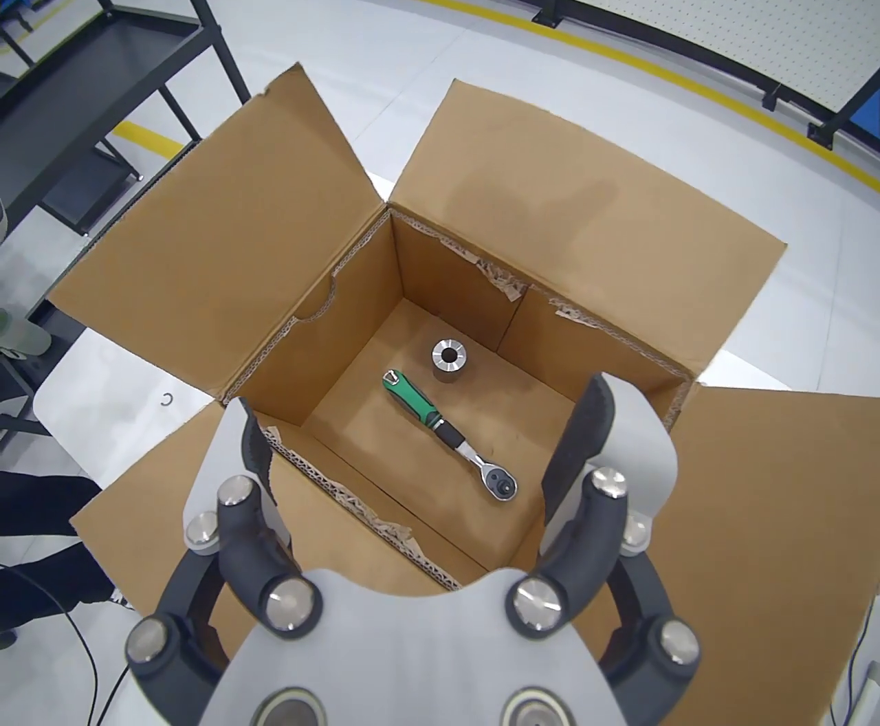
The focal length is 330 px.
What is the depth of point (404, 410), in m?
0.41
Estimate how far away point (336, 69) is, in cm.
158.7
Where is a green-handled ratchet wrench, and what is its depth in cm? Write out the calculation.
Pixel: (445, 433)
Edge pixels: (386, 372), (513, 496)
Size in pixels = sqrt((513 - 386)^2 + (496 - 372)^2) = 177 px
Real size ≈ 20.0 cm
Depth = focal length * real size / size in pixels = 330 * 20.0 / 177 = 37.3 cm
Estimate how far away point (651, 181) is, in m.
0.25
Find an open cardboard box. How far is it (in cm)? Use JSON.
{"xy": [590, 227], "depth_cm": 26.4}
